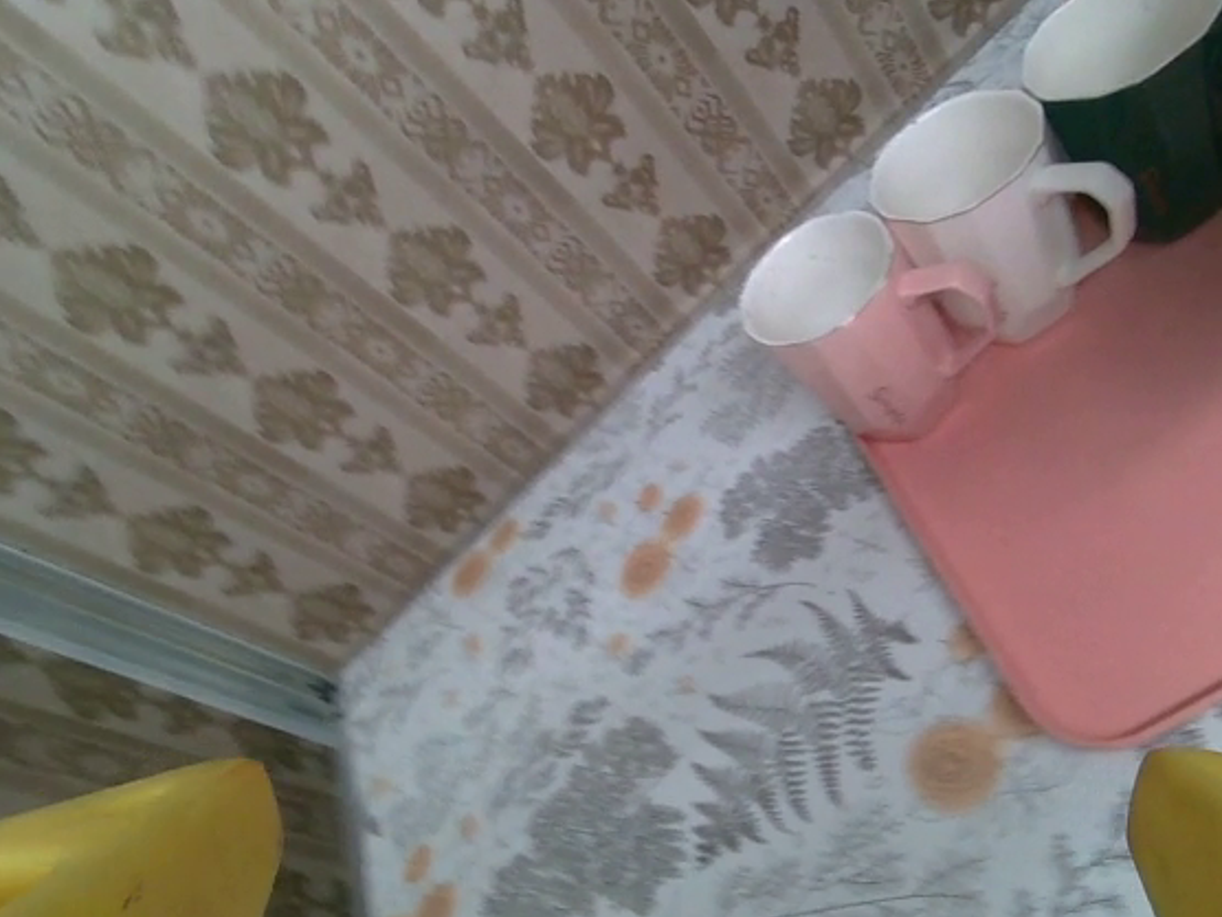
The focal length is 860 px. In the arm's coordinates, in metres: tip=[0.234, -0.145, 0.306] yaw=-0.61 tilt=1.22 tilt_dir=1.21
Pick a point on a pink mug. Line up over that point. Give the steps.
Pink mug: at (860, 368)
Going straight down, the gripper lands: below the picture
Error right in the picture ≈ -0.039 m
Error up in the picture ≈ 0.267 m
Picture right, in the arm's axes = (cos(yaw), sin(yaw)) = (cos(-0.61), sin(-0.61)) = (0.820, -0.573)
Picture up, in the arm's axes = (-sin(yaw), cos(yaw)) = (0.573, 0.820)
Move = error right × picture right + error up × picture up = -0.039 × (0.820, -0.573) + 0.267 × (0.573, 0.820) = (0.121, 0.241) m
Goal = tip + move = (0.234, -0.145) + (0.121, 0.241) = (0.355, 0.096) m
Length of the move = √(0.121² + 0.241²) = 0.270 m
Lined up before moving (within 0.02 m)? 0.270 ≥ 0.02, so no
